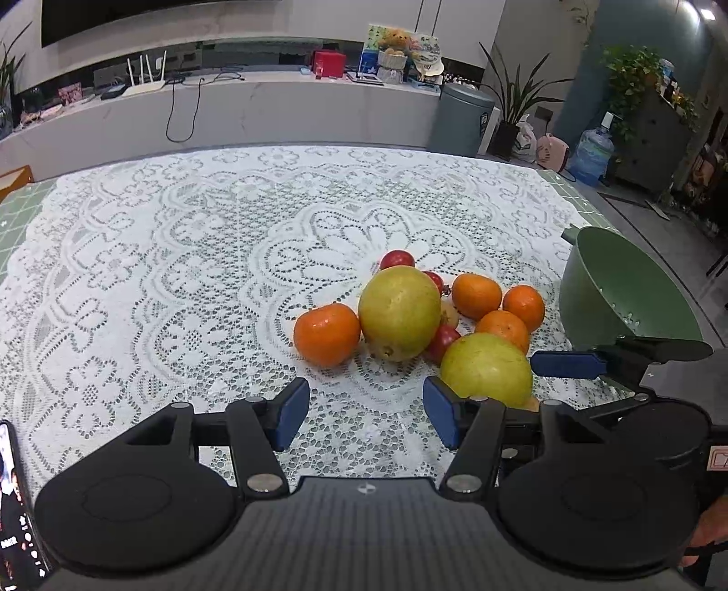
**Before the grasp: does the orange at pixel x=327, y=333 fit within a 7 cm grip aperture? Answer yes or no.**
Yes.

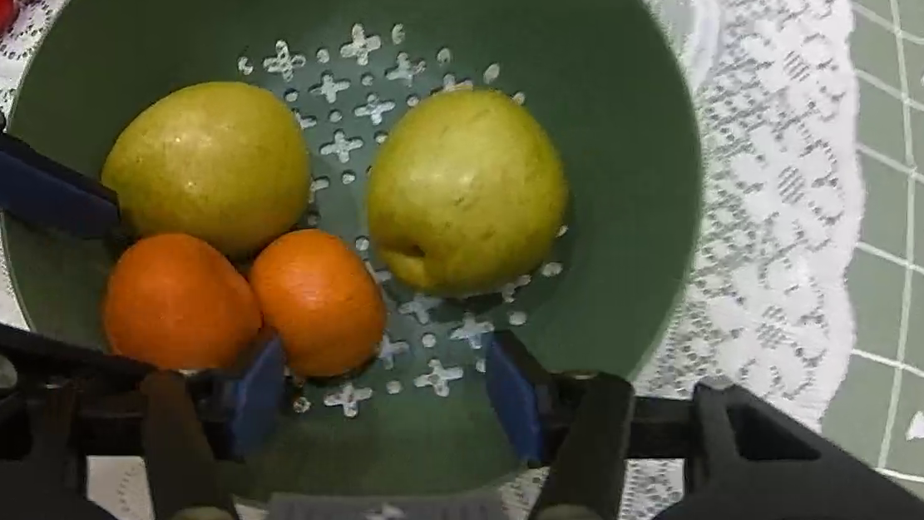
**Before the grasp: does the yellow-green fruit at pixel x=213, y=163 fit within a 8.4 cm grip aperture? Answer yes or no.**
Yes.

